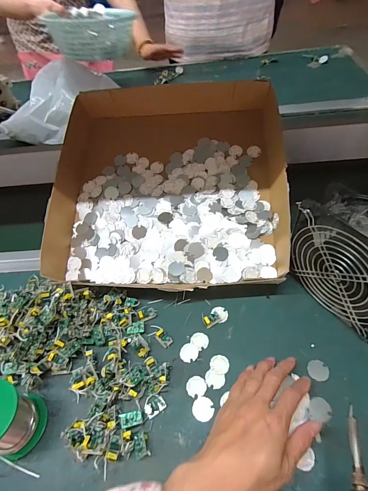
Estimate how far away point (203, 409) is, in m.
0.338
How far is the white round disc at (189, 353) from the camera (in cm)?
38.4
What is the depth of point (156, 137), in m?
0.427
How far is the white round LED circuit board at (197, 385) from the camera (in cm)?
35.7
